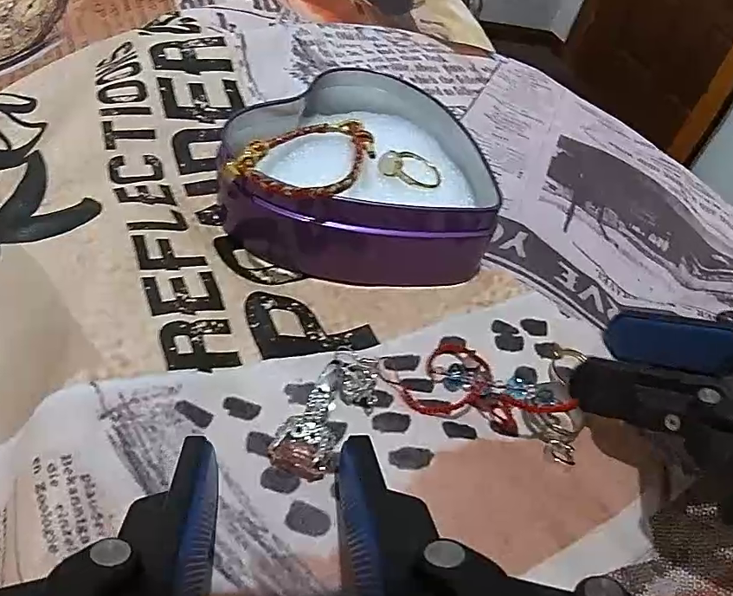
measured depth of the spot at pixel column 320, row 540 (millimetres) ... 117
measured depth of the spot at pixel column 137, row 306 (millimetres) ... 143
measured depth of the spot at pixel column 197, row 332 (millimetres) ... 146
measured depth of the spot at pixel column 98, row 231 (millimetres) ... 158
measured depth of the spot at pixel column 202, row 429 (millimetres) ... 128
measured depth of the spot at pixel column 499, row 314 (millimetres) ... 188
